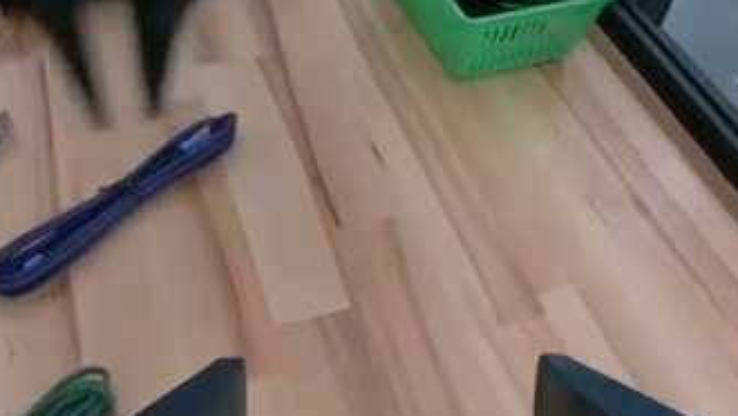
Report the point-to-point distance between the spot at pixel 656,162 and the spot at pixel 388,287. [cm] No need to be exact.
20
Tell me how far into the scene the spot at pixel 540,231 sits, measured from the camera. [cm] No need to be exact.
42
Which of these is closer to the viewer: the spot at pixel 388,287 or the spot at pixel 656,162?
spot at pixel 388,287
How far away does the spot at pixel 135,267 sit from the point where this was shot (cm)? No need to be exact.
37
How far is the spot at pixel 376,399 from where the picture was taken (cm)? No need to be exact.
34
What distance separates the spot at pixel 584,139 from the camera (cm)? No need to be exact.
47
